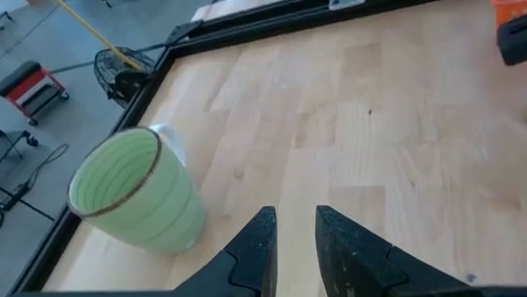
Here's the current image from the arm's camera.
> in camera coordinates (x right, y down, z forward), what is the position of the green mug? use meters.
(-0.092, 0.027, 0.235)
